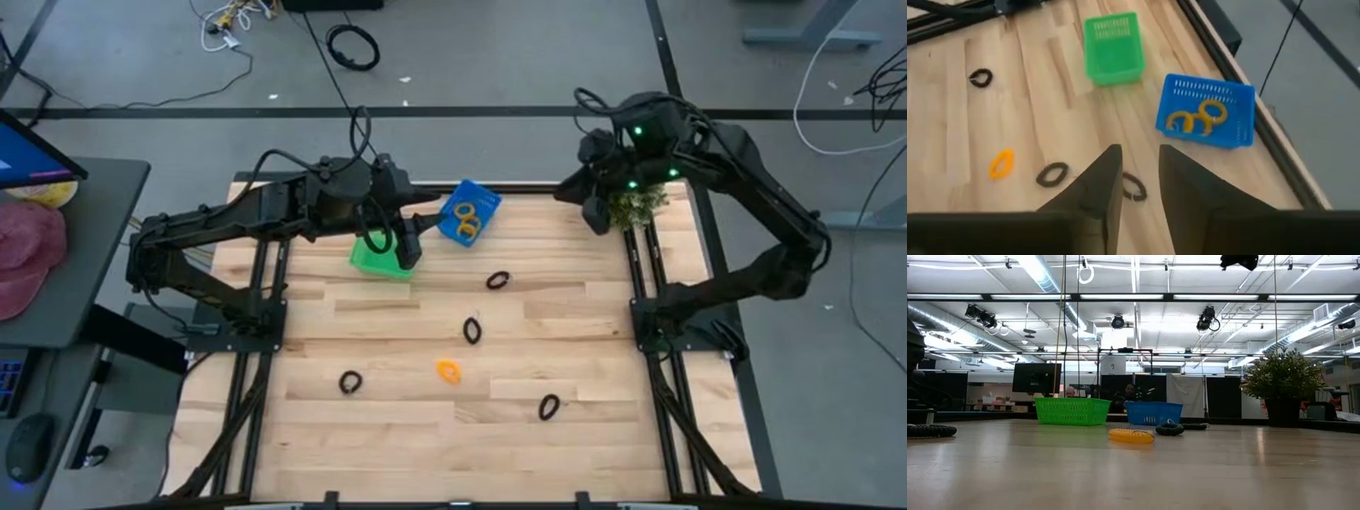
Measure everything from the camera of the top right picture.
**Question:** Is the blue basket at (1198, 118) at a distance of less than 0.67 meters from the tips of the gripper fingers? Return a boolean.
**Answer:** True

